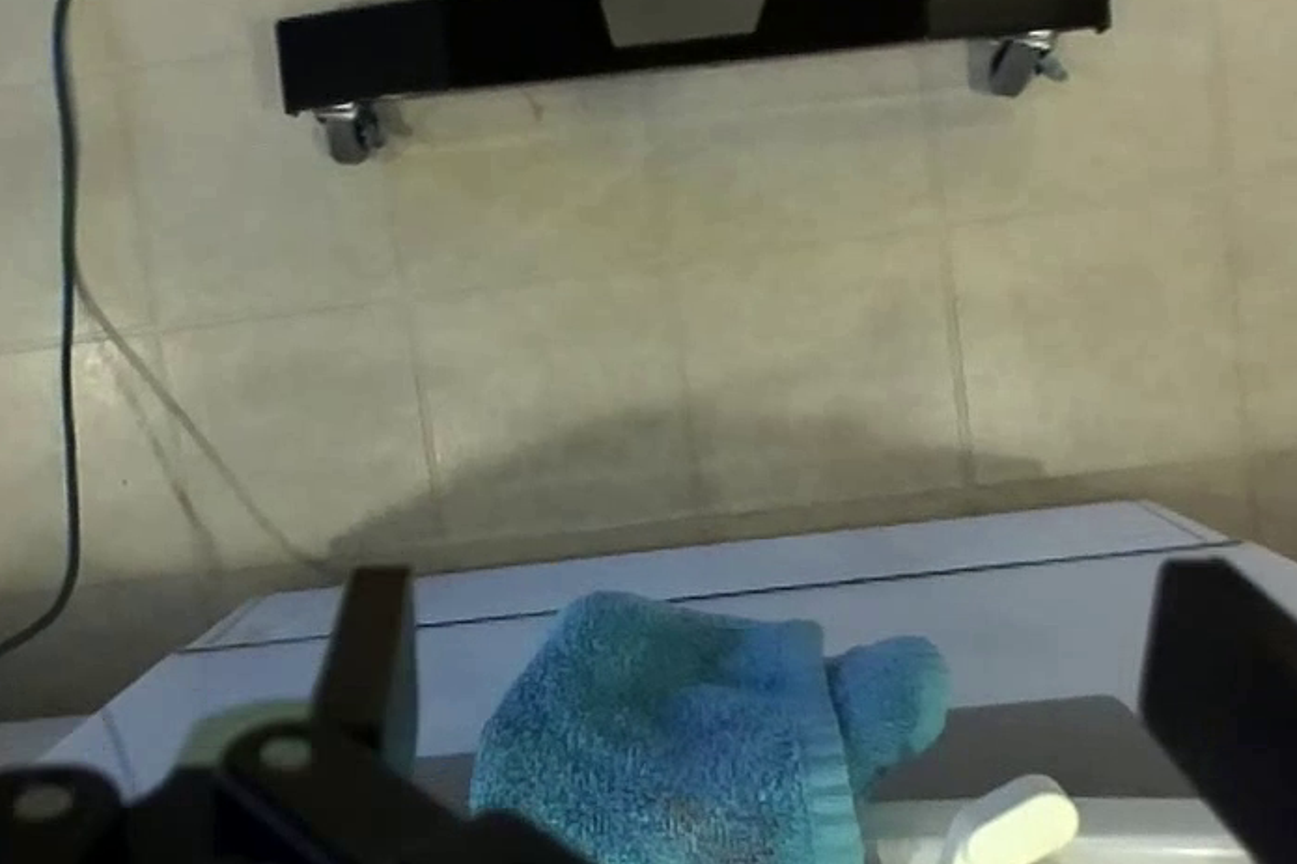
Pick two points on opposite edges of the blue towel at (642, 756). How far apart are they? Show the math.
Real size ≈ 12.2 cm
Endpoints: (481, 731), (868, 791)
Apparent size = sqrt((868 - 481)^2 + (791 - 731)^2) = 392 px
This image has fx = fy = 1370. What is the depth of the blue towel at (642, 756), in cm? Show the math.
Distance = focal length * real size / apparent size = 1370 * 12.2 / 392 = 42.6 cm
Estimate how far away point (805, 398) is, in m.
1.127
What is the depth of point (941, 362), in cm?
111.0
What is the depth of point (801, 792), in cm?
39.7
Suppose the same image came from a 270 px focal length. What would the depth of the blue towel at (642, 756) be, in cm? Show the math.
Distance = focal length * real size / apparent size = 270 * 12.2 / 392 = 8.4 cm
